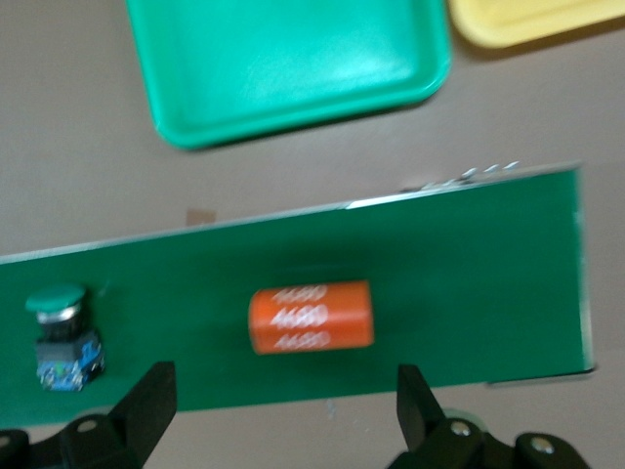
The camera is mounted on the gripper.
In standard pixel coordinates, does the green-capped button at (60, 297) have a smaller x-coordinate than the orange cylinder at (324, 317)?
yes
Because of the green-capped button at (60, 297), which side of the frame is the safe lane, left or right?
right
